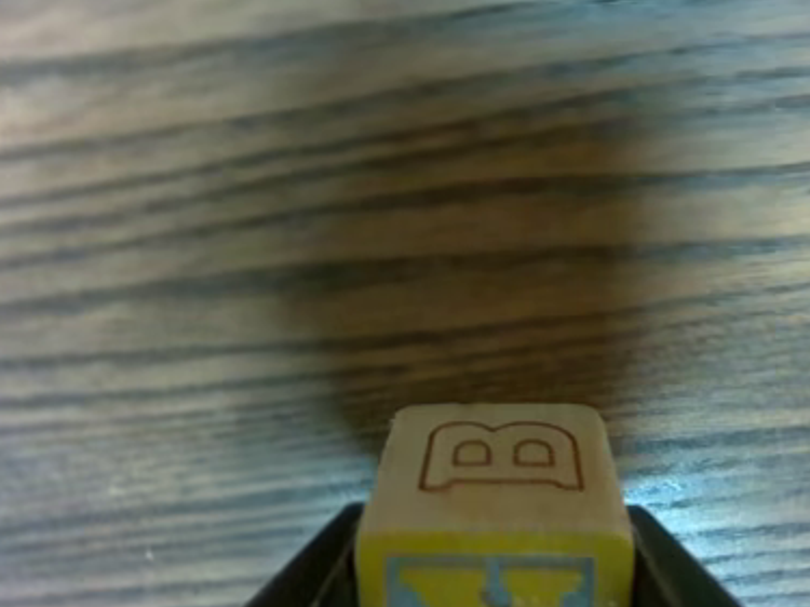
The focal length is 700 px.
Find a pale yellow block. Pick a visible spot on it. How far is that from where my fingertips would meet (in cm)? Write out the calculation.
Where the fingertips would meet: pixel (491, 544), depth: about 9.5 cm
Pale yellow block: pixel (495, 536), depth: about 7.5 cm
Ahead = object depth - fingertip depth = 7.5 - 9.5 = -2.0 cm
Right of the fingertips: about 0.1 cm
Down from the fingertips: about -0.8 cm
Distance = sqrt(ahead^2 + right^2 + down^2) = sqrt((-2.0)^2 + 0.1^2 + (-0.8)^2) = 2.2 cm
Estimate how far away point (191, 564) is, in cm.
11.1
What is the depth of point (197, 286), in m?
0.10
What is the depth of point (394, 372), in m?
0.10
